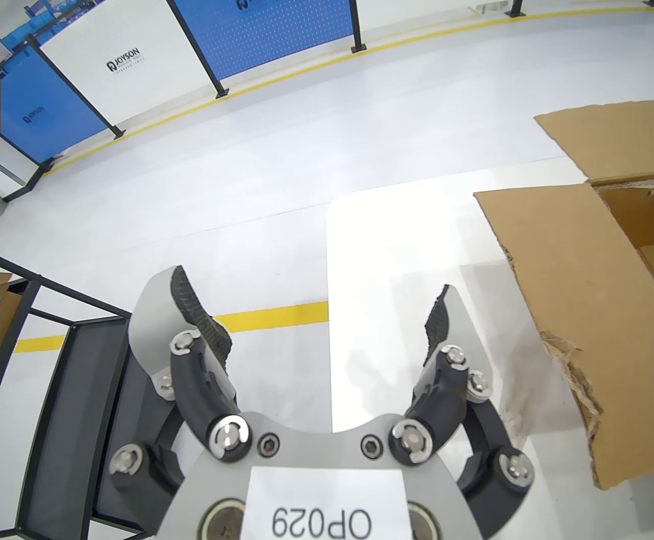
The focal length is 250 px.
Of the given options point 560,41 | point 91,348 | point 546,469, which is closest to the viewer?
point 546,469

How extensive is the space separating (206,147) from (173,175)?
13.82 inches

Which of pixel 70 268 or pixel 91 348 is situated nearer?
pixel 91 348

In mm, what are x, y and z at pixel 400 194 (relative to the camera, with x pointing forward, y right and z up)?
(464, 159, 156)

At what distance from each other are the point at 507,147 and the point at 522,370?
1481 millimetres

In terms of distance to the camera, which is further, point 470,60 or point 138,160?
point 138,160

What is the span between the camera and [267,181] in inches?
61.82

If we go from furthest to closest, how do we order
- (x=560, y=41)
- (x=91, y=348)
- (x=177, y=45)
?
(x=177, y=45) → (x=560, y=41) → (x=91, y=348)

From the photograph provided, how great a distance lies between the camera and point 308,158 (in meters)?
1.584

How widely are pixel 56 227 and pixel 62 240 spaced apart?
0.880 ft

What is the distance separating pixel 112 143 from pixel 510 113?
3.572 m

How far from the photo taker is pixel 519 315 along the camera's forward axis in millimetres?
322

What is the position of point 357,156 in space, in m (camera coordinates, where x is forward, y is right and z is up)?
(1.481, 0.248, 0.730)

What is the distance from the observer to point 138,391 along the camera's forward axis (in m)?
0.779

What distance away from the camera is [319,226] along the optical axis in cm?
131.3

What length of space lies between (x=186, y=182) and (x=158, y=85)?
53.32 inches

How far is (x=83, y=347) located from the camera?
34.19 inches

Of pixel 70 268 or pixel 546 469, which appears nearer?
pixel 546 469

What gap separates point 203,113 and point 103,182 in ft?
3.674

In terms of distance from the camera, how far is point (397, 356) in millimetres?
333

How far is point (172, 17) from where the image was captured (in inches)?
71.14

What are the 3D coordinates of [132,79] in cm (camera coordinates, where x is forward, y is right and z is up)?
(213.5, -175.6, 186.7)

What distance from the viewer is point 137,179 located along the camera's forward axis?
1985 millimetres
